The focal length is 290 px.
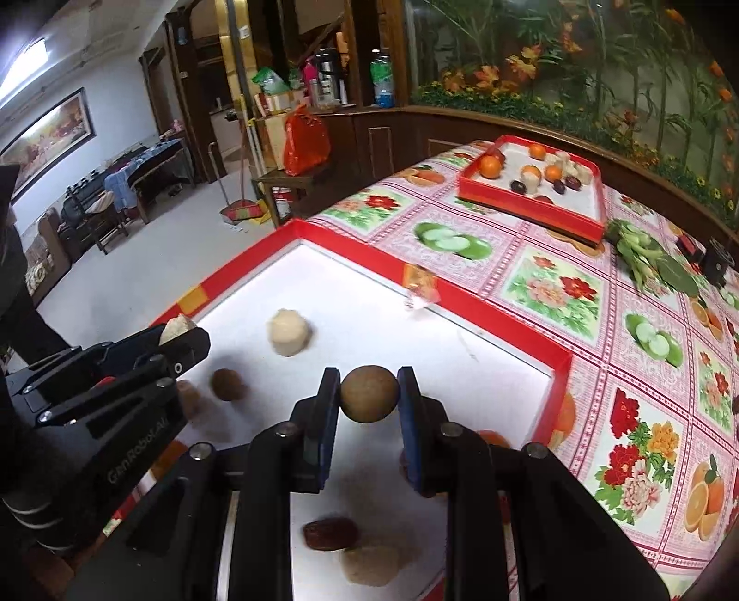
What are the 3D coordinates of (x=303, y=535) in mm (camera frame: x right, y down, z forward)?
(-30, 109, 100)

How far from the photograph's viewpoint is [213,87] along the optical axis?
3.012 meters

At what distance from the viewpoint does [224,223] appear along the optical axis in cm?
202.6

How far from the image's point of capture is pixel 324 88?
4.247 feet

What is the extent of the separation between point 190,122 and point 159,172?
2.656ft

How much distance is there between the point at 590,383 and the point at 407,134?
134.6cm

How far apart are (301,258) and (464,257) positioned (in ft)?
0.508

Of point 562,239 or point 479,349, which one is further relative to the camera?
point 562,239

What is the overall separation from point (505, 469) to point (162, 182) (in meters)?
4.207

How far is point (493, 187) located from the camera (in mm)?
297

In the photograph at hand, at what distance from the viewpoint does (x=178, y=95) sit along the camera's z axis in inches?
81.65

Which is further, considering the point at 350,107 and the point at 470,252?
the point at 350,107

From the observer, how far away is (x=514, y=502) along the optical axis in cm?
5.4

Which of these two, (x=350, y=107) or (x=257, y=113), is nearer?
(x=350, y=107)

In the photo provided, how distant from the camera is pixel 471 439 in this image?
0.229 ft

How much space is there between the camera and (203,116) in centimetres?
243.9

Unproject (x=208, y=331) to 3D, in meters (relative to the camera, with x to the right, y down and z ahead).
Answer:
(-0.129, 0.021, 0.209)
